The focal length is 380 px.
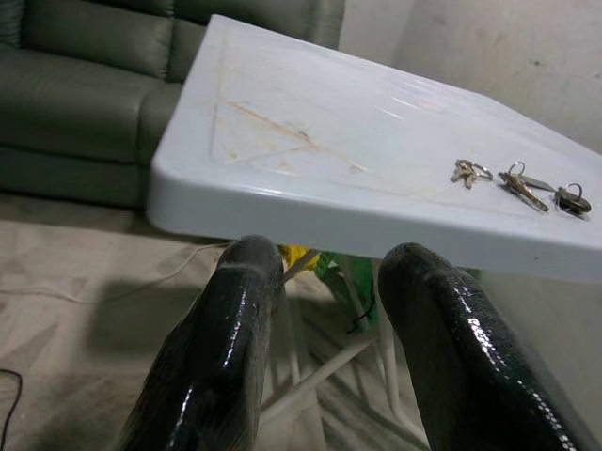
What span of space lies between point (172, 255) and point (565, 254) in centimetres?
109.9

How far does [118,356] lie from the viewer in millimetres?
902

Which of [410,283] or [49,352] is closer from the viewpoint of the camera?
[410,283]

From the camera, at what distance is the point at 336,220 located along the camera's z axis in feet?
0.935

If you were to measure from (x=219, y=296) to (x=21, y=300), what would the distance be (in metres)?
1.130

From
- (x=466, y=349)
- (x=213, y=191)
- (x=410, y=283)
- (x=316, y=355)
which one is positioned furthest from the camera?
(x=316, y=355)

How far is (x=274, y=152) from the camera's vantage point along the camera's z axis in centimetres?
32.2

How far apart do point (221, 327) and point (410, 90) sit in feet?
2.579

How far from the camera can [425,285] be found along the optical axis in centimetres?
7.8

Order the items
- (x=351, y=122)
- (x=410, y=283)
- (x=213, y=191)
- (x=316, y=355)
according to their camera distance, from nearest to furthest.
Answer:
1. (x=410, y=283)
2. (x=213, y=191)
3. (x=351, y=122)
4. (x=316, y=355)

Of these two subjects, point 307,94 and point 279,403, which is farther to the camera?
point 279,403

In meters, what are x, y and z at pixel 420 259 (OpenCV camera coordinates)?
(0.026, 0.008, 0.087)

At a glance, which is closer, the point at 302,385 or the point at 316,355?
the point at 302,385

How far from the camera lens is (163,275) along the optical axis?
1137mm

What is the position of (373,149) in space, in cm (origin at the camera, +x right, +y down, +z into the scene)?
(7.1, -7.6, 39.9)

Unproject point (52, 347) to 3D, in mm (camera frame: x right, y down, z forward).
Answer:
(-583, 286, 878)

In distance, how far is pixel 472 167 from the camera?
431 mm

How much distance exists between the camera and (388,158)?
0.390 m

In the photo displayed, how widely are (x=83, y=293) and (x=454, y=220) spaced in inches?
39.86

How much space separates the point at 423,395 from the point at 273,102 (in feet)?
1.320

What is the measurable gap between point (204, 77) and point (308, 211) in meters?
0.256

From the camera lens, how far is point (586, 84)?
94.4 cm

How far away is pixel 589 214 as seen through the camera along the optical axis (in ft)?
1.360
